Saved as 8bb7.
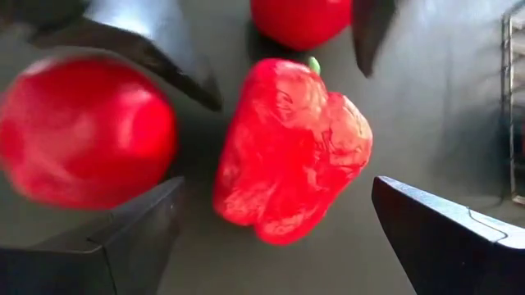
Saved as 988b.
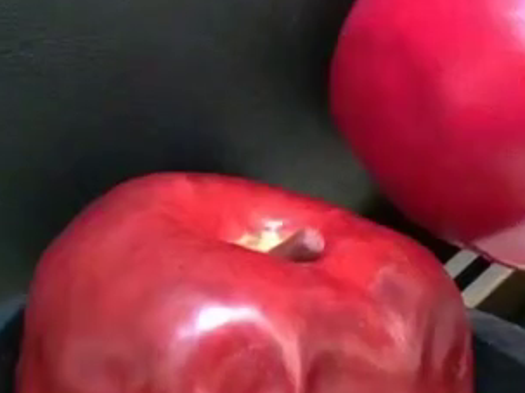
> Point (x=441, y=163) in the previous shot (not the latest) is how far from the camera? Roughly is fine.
Roughly 183 mm from the viewpoint.
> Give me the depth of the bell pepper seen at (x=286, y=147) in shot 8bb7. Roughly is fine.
It's 97 mm away.
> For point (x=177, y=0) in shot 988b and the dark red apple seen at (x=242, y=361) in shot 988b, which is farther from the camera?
The farther one is point (x=177, y=0) in shot 988b.
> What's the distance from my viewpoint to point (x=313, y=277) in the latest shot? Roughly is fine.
Approximately 78 mm.
